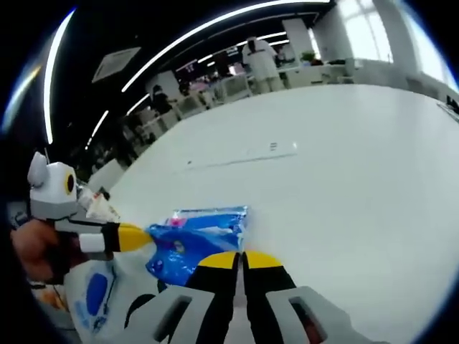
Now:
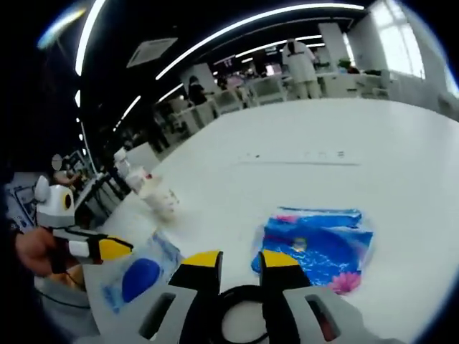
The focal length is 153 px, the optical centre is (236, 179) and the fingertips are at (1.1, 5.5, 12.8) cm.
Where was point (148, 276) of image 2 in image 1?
[101, 290]
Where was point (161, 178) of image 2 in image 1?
[110, 196]
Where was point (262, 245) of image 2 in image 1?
[156, 251]
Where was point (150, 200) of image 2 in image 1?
[93, 219]
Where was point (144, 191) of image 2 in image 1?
[90, 210]
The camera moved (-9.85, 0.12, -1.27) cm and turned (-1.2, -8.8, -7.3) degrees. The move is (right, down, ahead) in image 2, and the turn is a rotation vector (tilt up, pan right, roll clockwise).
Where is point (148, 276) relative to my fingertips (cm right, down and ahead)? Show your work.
In image 1: (101, 290)
Lens distortion: too large to triangulate
Estimated depth ~ 18.5 cm
Right of the camera ~ -14.6 cm
Down from the camera ~ 16.2 cm
From the fingertips = (right, down, depth) - fingertips = (-14.6, 16.2, 18.5) - (1.1, 5.5, 12.8) = (-15.7, 10.7, 5.7) cm
Would the fingertips close on that exact spot? no
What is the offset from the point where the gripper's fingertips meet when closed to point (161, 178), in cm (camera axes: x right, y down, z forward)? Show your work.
In image 1: (110, 196)
Lens distortion: too large to triangulate
Estimated depth ~ 28.1 cm
Right of the camera ~ -15.0 cm
Down from the camera ~ -0.4 cm
From the fingertips = (right, down, depth) - fingertips = (-15.0, -0.4, 28.1) - (1.1, 5.5, 12.8) = (-16.1, -5.9, 15.3) cm
Would the fingertips close on that exact spot? no
